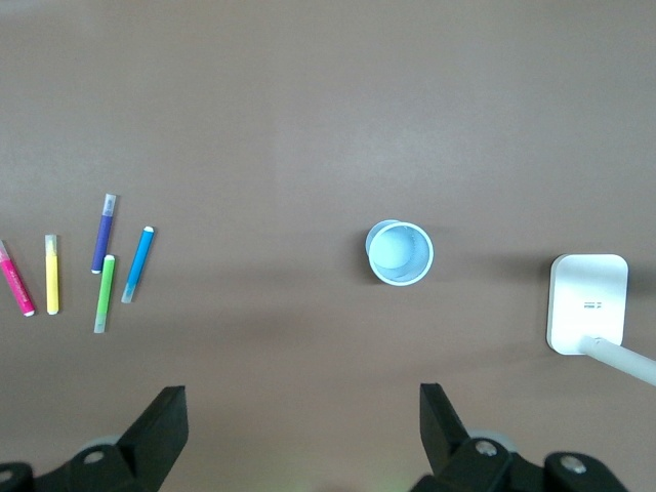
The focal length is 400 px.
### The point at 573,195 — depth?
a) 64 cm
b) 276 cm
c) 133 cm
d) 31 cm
a

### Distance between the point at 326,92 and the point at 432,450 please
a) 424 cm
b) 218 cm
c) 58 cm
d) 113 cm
c

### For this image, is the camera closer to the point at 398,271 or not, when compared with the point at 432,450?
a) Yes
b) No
b

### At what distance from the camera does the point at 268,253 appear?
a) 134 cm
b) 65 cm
b

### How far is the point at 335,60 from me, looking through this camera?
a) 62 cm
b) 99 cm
a

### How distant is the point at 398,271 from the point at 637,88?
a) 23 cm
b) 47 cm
b

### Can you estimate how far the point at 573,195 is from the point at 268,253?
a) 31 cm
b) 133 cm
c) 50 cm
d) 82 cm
c

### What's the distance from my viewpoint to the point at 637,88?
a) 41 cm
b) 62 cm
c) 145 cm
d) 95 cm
b

